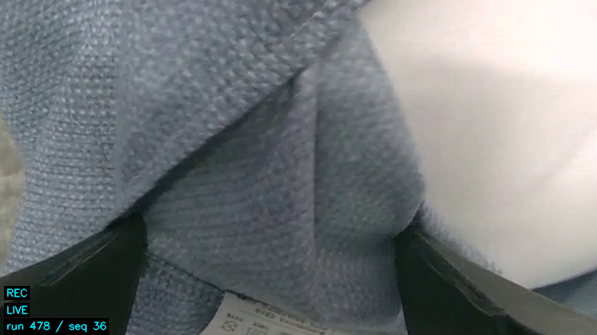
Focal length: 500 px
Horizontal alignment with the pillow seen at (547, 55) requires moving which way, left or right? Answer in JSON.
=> {"result": "right"}
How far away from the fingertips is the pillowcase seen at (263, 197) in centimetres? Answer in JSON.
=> {"result_cm": 3.0}
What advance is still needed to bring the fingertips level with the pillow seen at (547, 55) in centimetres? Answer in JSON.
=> {"result_cm": 2.3}
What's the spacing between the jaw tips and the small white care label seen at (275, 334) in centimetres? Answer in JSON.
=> {"result_cm": 3.6}
